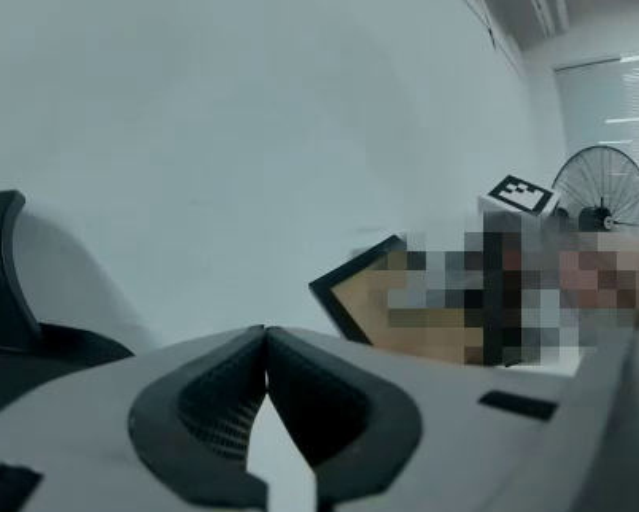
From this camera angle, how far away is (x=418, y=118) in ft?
1.84

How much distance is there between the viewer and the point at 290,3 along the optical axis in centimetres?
29.6

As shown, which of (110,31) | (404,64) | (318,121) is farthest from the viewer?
(404,64)

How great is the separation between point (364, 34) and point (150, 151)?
53.0 cm

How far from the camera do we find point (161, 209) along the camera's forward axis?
0.893 feet

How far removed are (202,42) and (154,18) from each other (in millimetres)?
85

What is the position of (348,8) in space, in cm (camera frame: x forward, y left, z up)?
(37.2, -10.1, 53.9)

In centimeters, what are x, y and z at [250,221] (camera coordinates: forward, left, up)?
(35.4, 10.5, 5.1)

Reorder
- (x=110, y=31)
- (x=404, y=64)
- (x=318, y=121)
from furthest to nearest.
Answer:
(x=404, y=64) → (x=318, y=121) → (x=110, y=31)

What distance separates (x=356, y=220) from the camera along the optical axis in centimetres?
48.5

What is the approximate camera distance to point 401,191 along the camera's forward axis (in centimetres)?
55.6

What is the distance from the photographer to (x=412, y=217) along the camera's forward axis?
59.9cm

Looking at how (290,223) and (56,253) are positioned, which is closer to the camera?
(56,253)

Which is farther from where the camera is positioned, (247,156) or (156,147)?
(247,156)

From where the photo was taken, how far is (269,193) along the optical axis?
14.26 inches

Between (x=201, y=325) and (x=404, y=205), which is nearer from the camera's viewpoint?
(x=201, y=325)

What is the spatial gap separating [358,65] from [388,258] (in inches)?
16.82

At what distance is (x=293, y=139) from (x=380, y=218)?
26.3 cm

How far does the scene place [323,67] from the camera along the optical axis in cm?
36.8

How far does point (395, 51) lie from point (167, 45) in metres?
0.54

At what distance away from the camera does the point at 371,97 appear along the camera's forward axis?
45.1 cm

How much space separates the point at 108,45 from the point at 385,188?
57.1 cm

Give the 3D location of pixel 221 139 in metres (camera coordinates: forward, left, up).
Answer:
(0.297, 0.138, 0.167)
